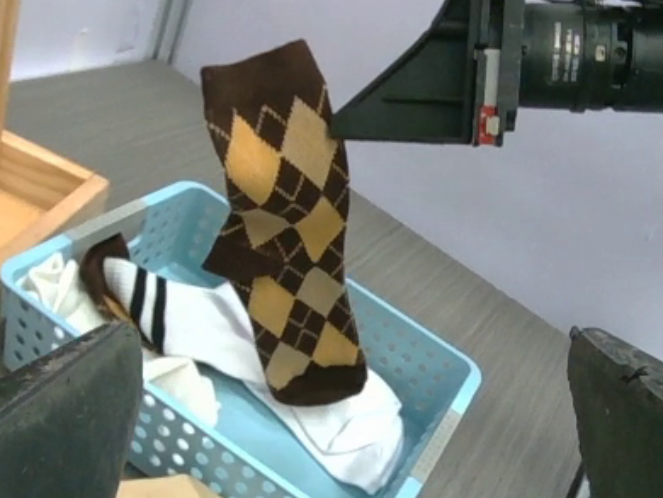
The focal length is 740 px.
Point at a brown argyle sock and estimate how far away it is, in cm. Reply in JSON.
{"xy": [277, 254], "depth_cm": 45.3}
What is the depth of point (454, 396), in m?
0.551
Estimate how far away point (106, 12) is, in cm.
89.3
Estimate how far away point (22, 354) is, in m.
0.482
